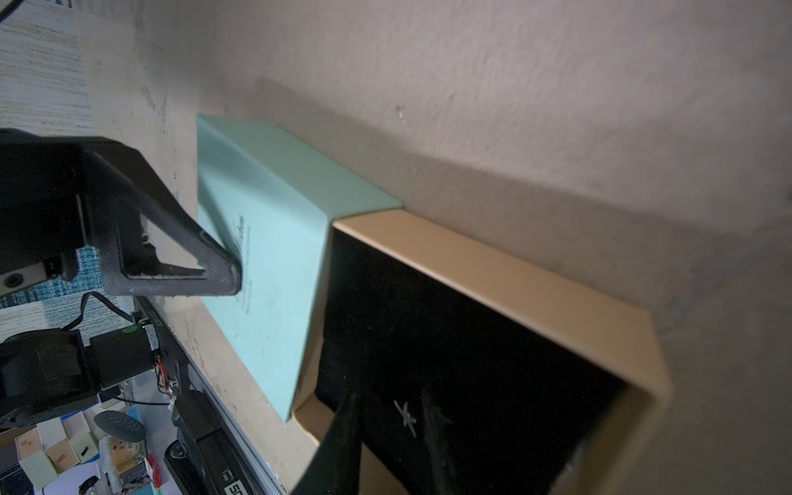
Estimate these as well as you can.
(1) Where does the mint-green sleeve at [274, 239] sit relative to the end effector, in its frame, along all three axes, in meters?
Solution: left by 0.042 m / up by 0.046 m / forward by 0.026 m
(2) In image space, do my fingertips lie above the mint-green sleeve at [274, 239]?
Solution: no
